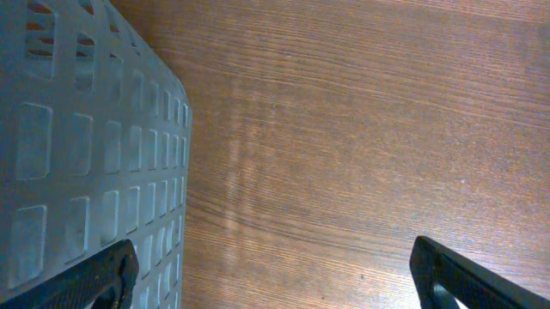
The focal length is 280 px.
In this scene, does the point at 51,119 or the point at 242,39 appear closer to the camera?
the point at 51,119

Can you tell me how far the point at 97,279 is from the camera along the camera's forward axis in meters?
0.08

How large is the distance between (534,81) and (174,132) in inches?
14.28

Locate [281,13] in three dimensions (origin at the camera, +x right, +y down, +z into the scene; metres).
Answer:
(0.006, -0.159, 0.310)

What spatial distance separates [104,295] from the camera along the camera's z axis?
8.3 centimetres

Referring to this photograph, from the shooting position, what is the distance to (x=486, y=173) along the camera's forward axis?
0.28 metres

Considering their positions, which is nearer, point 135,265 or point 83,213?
point 135,265

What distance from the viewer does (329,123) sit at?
30.2 centimetres

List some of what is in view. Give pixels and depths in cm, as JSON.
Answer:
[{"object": "perforated grey bin", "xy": [78, 146], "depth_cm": 11.5}]

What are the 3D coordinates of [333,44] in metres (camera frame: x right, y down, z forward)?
(0.062, -0.121, 0.304)

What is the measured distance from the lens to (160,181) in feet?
0.70

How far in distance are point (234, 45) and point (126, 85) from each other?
0.18 m

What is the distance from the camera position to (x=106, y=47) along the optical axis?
136mm

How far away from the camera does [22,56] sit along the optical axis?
0.09 metres

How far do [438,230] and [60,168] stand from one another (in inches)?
12.57

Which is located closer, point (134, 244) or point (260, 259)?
point (134, 244)

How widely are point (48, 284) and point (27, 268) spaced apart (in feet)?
0.13

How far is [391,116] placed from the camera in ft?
0.97
